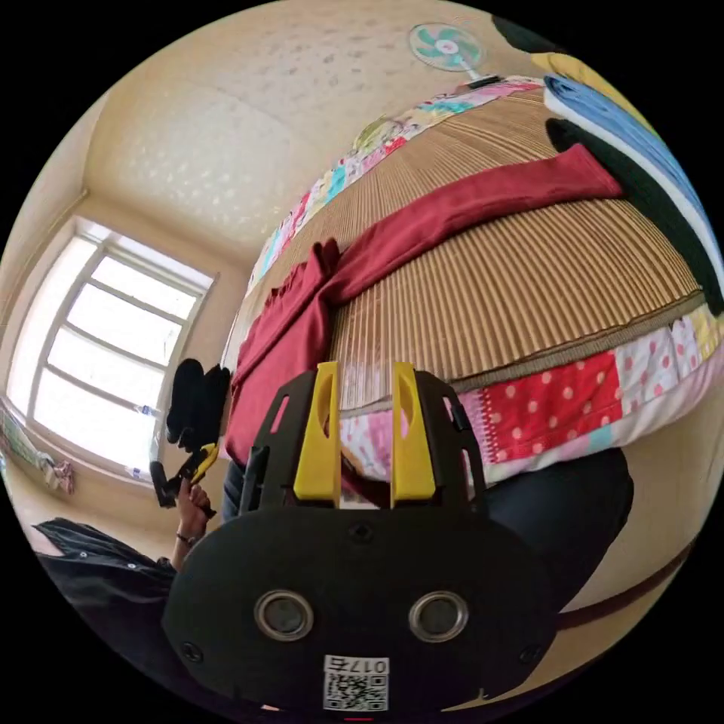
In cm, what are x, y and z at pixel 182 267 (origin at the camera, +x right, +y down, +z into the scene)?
(-162.7, -92.8, 137.9)

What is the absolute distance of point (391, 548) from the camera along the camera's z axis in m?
0.040

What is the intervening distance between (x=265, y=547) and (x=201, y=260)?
7.585 ft

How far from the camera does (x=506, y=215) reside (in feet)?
0.580

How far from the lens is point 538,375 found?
0.127m

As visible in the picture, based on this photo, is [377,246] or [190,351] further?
[190,351]

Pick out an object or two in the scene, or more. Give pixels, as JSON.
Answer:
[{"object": "bed", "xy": [575, 415]}]

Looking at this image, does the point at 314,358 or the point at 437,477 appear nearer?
the point at 437,477

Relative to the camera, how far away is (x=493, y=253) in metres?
0.179

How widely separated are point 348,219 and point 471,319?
19.27 inches

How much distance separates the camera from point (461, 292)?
7.62 inches

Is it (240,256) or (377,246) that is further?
(240,256)

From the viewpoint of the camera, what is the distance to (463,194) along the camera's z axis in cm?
21.3

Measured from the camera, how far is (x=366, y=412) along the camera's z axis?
0.230m

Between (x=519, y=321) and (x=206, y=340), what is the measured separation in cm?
199.9

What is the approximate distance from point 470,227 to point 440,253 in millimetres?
55

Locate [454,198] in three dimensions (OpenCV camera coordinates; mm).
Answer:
(129, -236, 220)

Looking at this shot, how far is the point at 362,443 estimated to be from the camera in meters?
0.225
